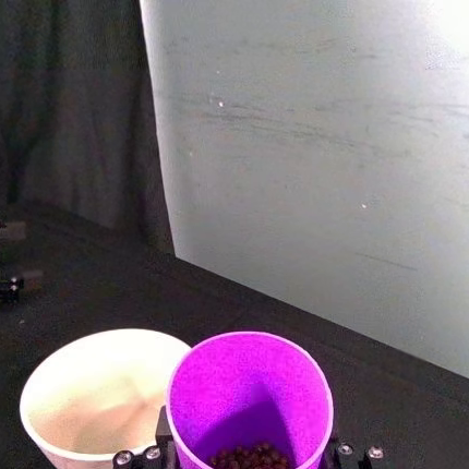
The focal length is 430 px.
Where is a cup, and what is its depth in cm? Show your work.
Pixel: (93, 398)
Endpoints: (50, 460), (156, 332)
Size in pixels = sqrt((156 - 50)^2 + (460 - 332)^2) = 166 px
Real size: about 12.9 cm
Distance from the camera = focal length * real size / size in pixels = 430 * 12.9 / 166 = 33.4 cm
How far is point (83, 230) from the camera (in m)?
0.749
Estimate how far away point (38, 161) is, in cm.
90.2
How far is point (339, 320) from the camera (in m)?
0.860
